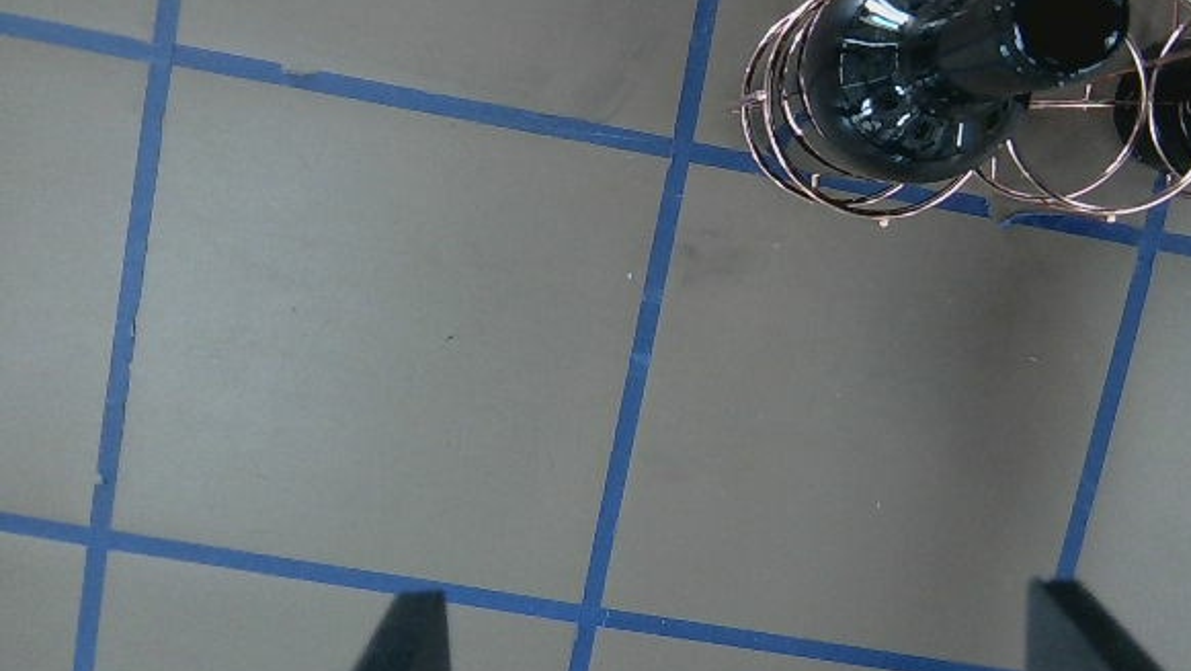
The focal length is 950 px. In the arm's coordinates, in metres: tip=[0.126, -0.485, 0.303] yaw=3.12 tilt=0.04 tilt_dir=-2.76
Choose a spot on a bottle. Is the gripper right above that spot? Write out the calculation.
Bottle: pixel (927, 54)
Where the gripper would land: (663, 326)
Offset right in the picture ≈ 0.068 m
Offset up in the picture ≈ 0.104 m
Picture right, in the arm's axes = (cos(yaw), sin(yaw)) = (cos(3.12), sin(3.12)) = (-1.000, 0.022)
Picture up, in the arm's axes = (-sin(yaw), cos(yaw)) = (-0.022, -1.000)
Move = offset right × picture right + offset up × picture up = 0.068 × (-1.000, 0.022) + 0.104 × (-0.022, -1.000) = (-0.070, -0.103) m
Goal = tip + move = (0.126, -0.485) + (-0.070, -0.103) = (0.056, -0.588) m
Distance to move = √((-0.070)² + (-0.103)²) = 0.125 m
Lined up (within 0.02 m)? 0.125 ≥ 0.02, so no
